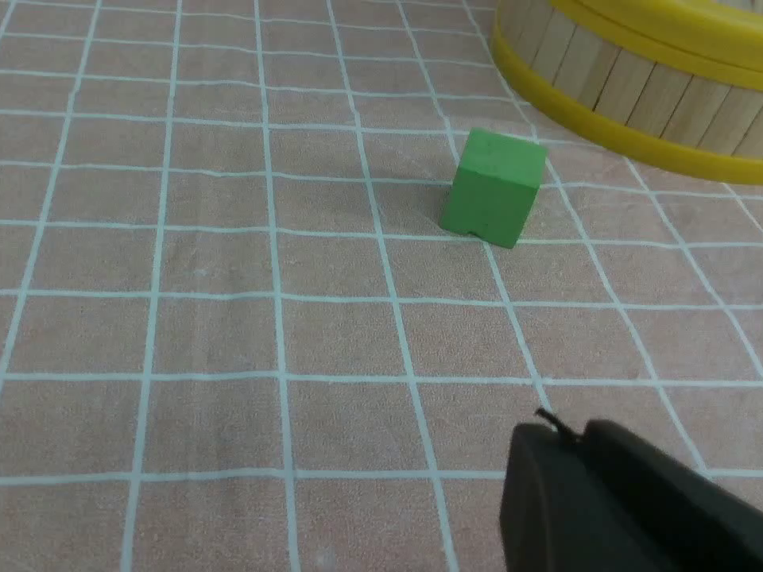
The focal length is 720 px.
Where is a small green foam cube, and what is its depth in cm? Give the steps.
Location: (497, 177)
Opposite edges: (479, 236), (511, 137)
Size in pixels = √((511 − 479)² + (236 − 137)²) = 104 px
Real size ≈ 4.7 cm
Distance = focal length × real size ÷ size in pixels = 720 × 4.7 ÷ 104 = 32.5 cm
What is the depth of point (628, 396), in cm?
27.4
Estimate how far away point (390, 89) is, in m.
0.418
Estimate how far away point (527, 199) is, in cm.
31.0
